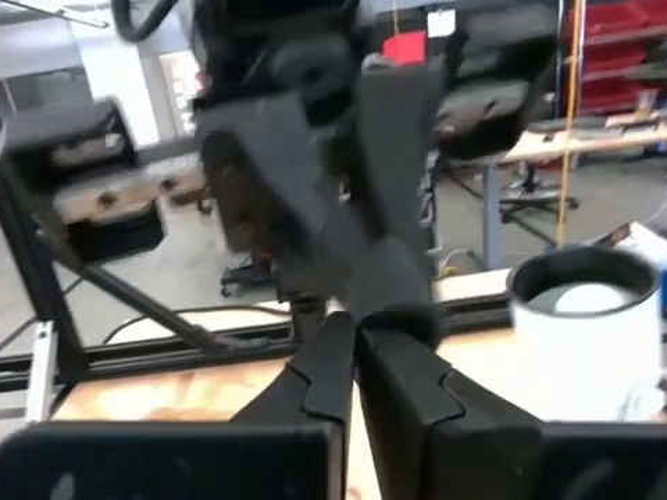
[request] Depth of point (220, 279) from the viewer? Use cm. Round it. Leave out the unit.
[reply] 292
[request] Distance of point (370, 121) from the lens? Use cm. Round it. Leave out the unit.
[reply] 13
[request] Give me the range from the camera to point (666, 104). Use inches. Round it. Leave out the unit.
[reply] 101
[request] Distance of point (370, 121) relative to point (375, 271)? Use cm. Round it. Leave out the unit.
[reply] 5
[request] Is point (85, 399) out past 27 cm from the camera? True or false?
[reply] True.
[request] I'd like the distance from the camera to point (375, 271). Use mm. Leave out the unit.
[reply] 111
